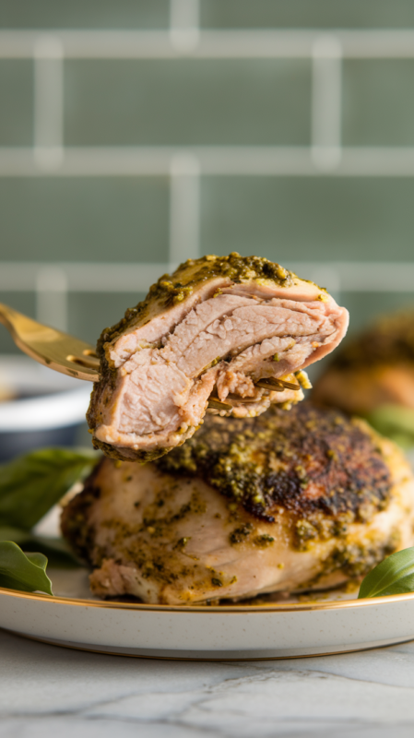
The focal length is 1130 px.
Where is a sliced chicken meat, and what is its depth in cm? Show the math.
Location: (207, 351)
Opposite edges: (88, 418), (320, 289)
Size in the image = sqrt((320 - 88)^2 + (418 - 289)^2) = 265 px
Physical size ≈ 7.8 cm
Depth = focal length * physical size / size in the image = 1130 * 7.8 / 265 = 33.3 cm
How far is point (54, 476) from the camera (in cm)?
43.5
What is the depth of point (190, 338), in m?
0.330
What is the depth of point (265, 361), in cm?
33.8
